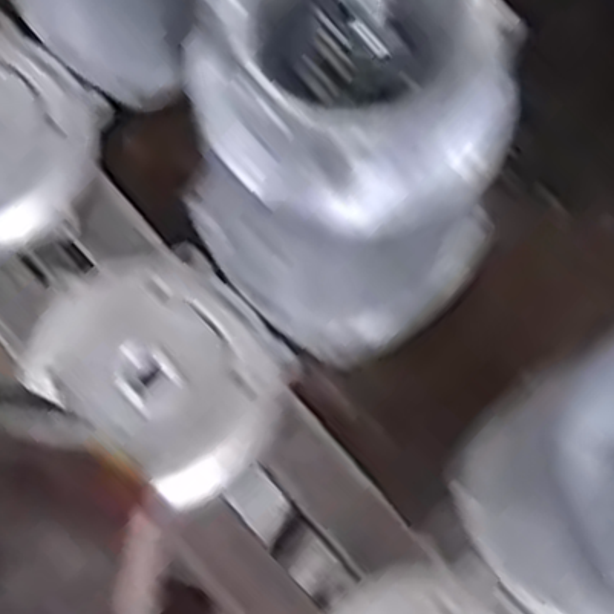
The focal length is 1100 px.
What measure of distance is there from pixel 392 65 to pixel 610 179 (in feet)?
0.80

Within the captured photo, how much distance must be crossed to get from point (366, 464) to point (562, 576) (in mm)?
118

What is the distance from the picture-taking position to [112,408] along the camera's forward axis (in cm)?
54.1

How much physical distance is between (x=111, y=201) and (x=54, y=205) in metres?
0.03

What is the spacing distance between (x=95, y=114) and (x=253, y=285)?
5.49 inches

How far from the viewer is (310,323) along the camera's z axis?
0.56 meters

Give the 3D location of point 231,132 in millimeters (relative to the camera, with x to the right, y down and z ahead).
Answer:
(-28, -66, 431)

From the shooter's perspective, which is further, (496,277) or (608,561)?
(496,277)

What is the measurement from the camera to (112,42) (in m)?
0.56

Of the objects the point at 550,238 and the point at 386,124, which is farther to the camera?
the point at 550,238

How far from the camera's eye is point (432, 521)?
1.814 feet

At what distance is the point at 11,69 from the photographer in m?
0.60

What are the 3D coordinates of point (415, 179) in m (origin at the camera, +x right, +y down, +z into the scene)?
(0.041, -0.047, 0.415)

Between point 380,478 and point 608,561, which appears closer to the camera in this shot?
point 608,561

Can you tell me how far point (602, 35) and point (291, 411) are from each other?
0.26 meters

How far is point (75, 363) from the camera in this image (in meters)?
0.54

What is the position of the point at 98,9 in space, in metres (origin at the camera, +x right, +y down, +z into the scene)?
(-0.098, -0.139, 0.539)

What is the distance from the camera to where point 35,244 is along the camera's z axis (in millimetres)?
581

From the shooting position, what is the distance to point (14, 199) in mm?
583

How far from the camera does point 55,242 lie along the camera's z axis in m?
0.58

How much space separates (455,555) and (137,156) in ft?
0.88
